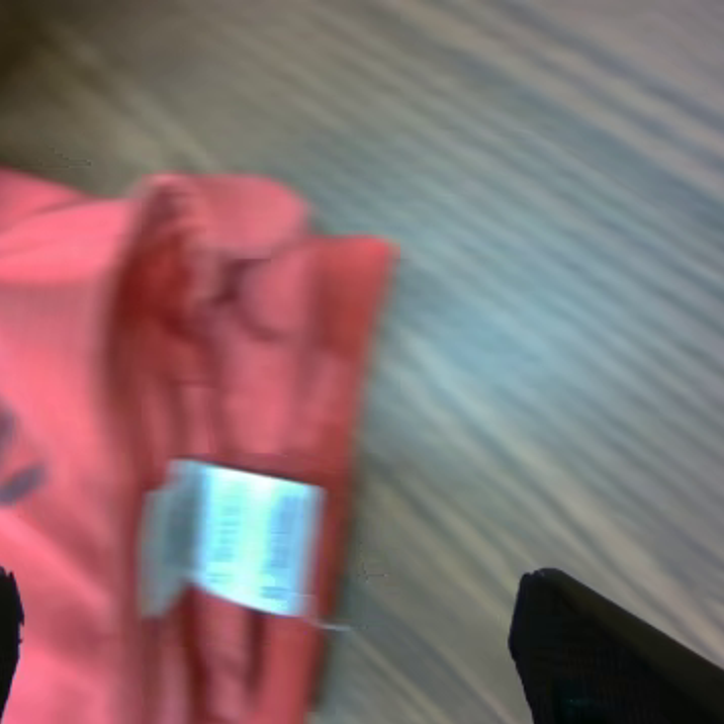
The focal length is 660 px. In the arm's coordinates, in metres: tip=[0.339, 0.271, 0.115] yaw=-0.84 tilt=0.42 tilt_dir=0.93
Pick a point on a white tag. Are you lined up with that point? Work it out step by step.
White tag: at (259, 512)
Where the gripper would land: (297, 465)
Error right in the image ≈ -0.011 m
Error up in the image ≈ -0.012 m
Image right, in the arm's axes = (cos(yaw), sin(yaw)) = (cos(-0.84), sin(-0.84)) = (0.667, -0.745)
Image up, in the arm's axes = (-sin(yaw), cos(yaw)) = (0.745, 0.667)
Move = error right * image right + error up * image up = -0.011 * (0.667, -0.745) + (-0.012) * (0.745, 0.667) = (-0.016, 0.000) m
Goal = tip + move = (0.339, 0.271) + (-0.016, 0.000) = (0.323, 0.271) m
Length of the move = sqrt((-0.016)^2 + 0.000^2) = 0.016 m
Lined up (within 0.02 m)? 0.016 < 0.02, so yes
